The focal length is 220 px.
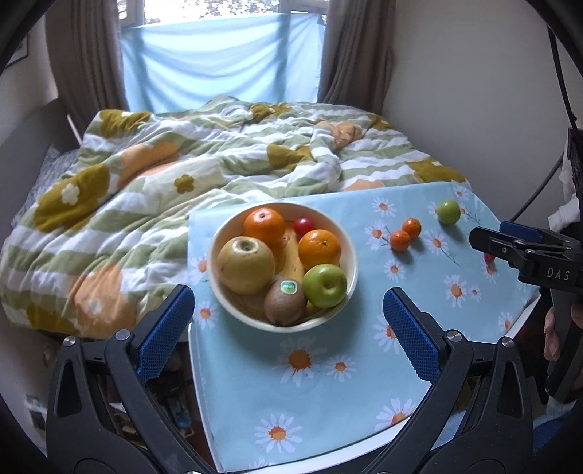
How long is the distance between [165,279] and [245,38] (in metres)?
1.402

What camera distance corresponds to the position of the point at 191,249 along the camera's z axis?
324 millimetres

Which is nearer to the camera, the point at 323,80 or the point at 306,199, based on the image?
the point at 306,199

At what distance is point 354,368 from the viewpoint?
22.6cm

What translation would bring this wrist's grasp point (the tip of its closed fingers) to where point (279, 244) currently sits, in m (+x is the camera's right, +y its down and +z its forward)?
(-0.016, -0.003, 0.205)

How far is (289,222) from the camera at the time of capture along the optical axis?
362 mm

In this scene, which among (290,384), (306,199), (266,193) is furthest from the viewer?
(266,193)

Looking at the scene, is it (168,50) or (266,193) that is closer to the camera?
(266,193)

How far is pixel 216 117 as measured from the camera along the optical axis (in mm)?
928

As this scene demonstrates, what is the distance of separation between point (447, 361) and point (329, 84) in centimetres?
158.9

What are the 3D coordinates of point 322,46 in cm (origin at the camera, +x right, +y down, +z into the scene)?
(20.7, -112.9, 110.3)

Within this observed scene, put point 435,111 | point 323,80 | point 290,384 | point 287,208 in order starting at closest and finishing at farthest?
point 290,384 < point 287,208 < point 435,111 < point 323,80

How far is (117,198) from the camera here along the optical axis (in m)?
0.558

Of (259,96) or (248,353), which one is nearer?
(248,353)

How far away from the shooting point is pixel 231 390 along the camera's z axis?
0.652 feet

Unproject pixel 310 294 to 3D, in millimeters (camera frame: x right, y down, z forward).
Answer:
(23, 80, 242)

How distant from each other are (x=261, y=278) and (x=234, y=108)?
1.048 meters

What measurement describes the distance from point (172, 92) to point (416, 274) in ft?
5.155

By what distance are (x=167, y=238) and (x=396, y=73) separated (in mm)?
1524

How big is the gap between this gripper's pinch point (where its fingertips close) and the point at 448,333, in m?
0.092

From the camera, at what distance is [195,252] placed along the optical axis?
1.053ft

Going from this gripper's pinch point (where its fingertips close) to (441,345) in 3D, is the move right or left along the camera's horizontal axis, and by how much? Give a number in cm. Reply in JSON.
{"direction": "right", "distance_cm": 5.6}

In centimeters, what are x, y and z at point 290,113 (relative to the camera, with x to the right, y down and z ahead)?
(0.1, -55.4, 104.8)

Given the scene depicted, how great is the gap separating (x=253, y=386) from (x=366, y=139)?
1039 millimetres

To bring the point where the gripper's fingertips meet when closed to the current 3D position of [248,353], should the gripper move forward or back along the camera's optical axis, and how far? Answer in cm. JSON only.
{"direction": "forward", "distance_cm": 10.3}

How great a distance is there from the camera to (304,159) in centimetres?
74.9

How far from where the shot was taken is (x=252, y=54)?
1124mm
